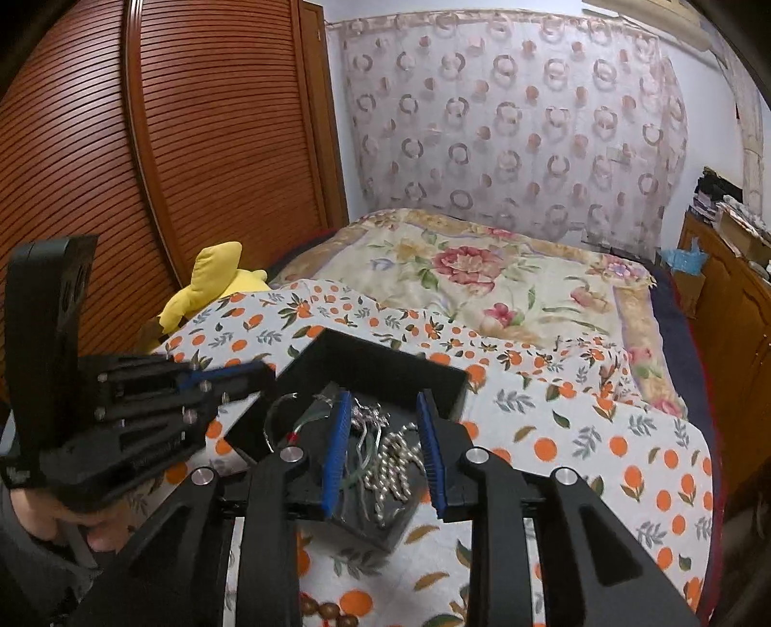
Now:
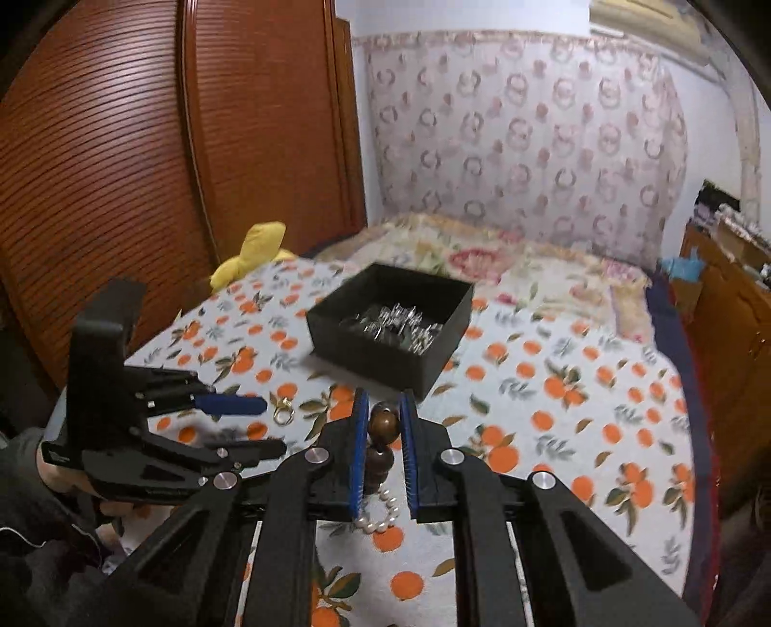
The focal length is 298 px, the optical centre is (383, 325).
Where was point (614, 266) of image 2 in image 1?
[615, 263]
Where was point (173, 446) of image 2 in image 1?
moved
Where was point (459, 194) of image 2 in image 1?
[444, 183]
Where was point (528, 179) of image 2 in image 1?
[518, 166]
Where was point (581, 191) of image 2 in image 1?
[575, 179]
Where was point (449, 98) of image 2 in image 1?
[431, 83]
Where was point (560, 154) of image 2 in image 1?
[552, 139]
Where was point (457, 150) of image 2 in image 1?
[441, 137]
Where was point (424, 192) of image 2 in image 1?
[406, 183]
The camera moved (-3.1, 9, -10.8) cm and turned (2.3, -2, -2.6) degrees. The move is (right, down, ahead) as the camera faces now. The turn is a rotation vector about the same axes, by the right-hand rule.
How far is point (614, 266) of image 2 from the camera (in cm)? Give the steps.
In image 1: (615, 263)
Lens distortion: too large to triangulate
Depth ≈ 103.3 cm
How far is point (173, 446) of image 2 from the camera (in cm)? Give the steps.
In image 1: it moved, so can't triangulate
Depth ≈ 13.4 cm
